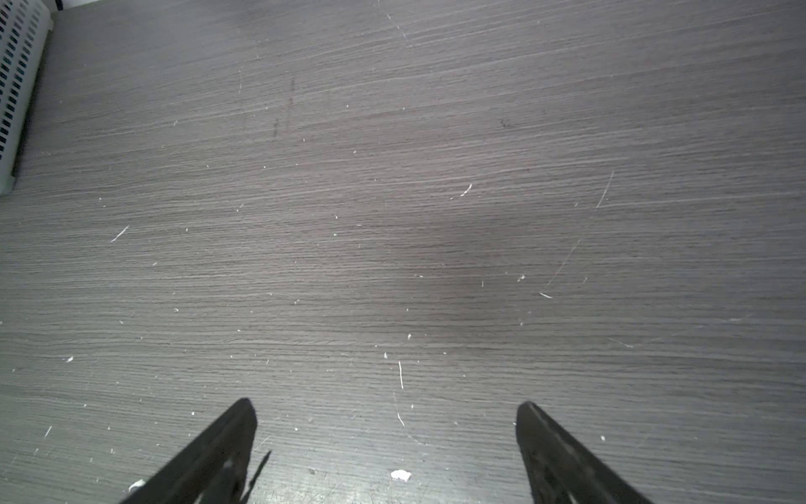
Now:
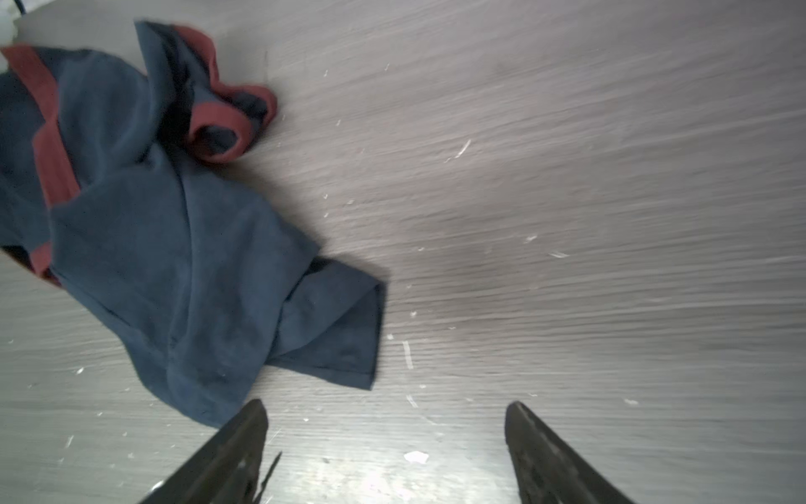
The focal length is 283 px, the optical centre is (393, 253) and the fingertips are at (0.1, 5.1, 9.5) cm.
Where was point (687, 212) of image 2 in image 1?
[659, 270]
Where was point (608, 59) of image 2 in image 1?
[601, 127]
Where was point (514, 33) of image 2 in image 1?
[520, 94]
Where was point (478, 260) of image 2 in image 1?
[473, 292]
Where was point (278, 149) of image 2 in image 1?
[296, 167]
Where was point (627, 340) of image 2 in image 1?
[601, 380]
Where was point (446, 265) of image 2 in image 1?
[443, 293]
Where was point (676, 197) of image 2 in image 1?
[651, 256]
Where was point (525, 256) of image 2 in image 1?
[516, 293]
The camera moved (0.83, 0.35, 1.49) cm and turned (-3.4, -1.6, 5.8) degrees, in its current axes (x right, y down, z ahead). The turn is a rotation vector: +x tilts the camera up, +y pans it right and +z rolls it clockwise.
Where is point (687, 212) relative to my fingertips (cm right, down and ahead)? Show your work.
Match in image 1: (659, 270)
Lens distortion: small, but non-square pixels can throw off triangulation
Estimated depth ≈ 15.1 cm
Right of the camera ≈ 15.8 cm
Down from the camera ≈ -2.0 cm
Offset = (right, down, depth) - fingertips = (15.8, -2.0, 15.1) - (0.1, 5.1, 9.5) = (15.7, -7.1, 5.6) cm
Between the fingers? no
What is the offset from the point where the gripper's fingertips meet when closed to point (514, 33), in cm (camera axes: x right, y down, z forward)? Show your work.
Match in image 1: (520, 94)
Lens distortion: small, but non-square pixels can throw off triangulation
Estimated depth ≈ 19.3 cm
Right of the camera ≈ 8.3 cm
Down from the camera ≈ -14.0 cm
Offset = (right, down, depth) - fingertips = (8.3, -14.0, 19.3) - (0.1, 5.1, 9.5) = (8.2, -19.1, 9.8) cm
Between the fingers? no
